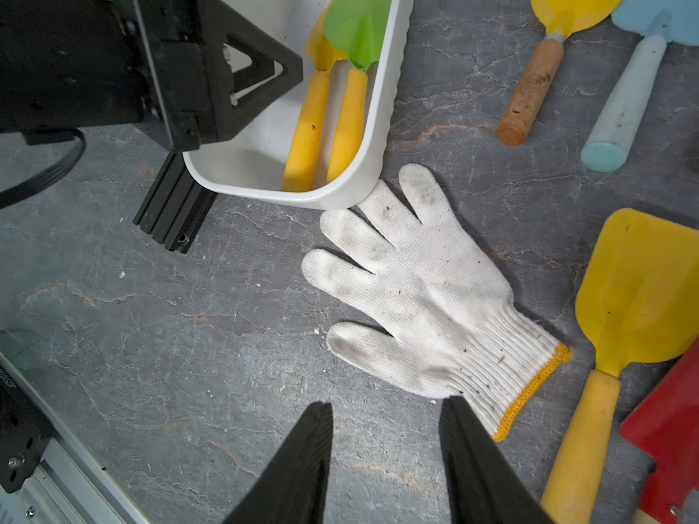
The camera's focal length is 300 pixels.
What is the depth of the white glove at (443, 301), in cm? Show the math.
Physical span: about 12.8 cm
Opposite edges: (359, 368), (493, 263)
Apparent span = sqrt((493 - 359)^2 + (368 - 263)^2) = 170 px
Distance = focal length * physical span / apparent span = 300 * 12.8 / 170 = 22.6 cm
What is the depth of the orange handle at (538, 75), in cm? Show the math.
Physical span: about 9.2 cm
Opposite edges: (506, 144), (557, 35)
Apparent span = sqrt((557 - 506)^2 + (144 - 35)^2) = 120 px
Distance = focal length * physical span / apparent span = 300 * 9.2 / 120 = 23.0 cm
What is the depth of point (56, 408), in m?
0.32
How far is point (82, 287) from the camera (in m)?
0.34
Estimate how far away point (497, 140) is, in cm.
24.7
